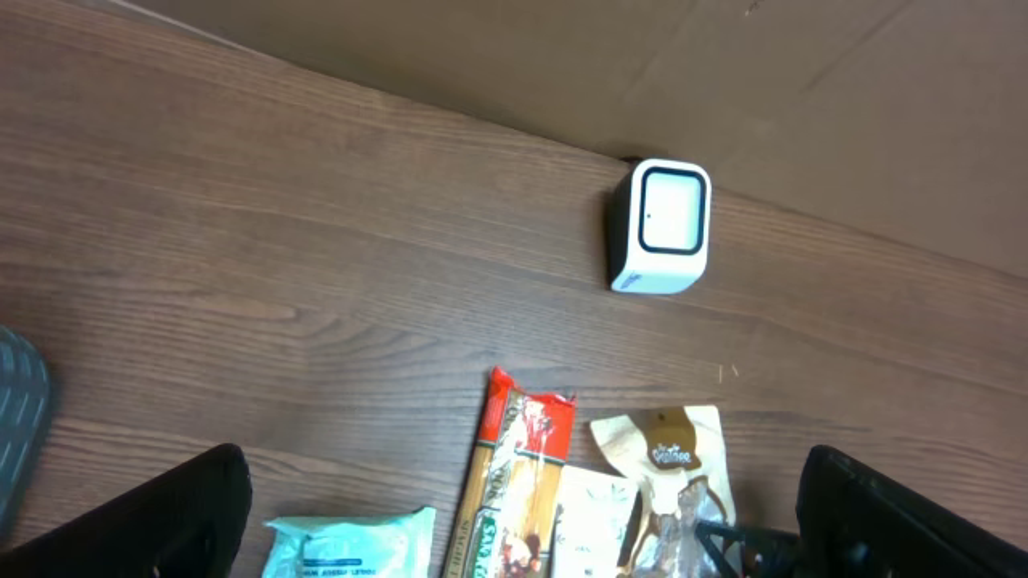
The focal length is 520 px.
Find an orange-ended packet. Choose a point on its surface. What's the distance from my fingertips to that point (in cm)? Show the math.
Where the fingertips would meet: at (511, 475), depth ~ 9.5 cm
Orange-ended packet: at (508, 504), depth ~ 44.1 cm
Forward = object depth - fingertip depth = 44.1 - 9.5 = 34.6 cm
Right of the fingertips ~ -0.6 cm
Down from the fingertips ~ 14.8 cm
Total distance = sqrt(forward**2 + right**2 + down**2) = sqrt(34.6**2 + (-0.6)**2 + 14.8**2) = 37.6 cm
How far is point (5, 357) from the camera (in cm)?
34.8
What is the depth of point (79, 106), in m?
0.48
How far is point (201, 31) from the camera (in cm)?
53.3
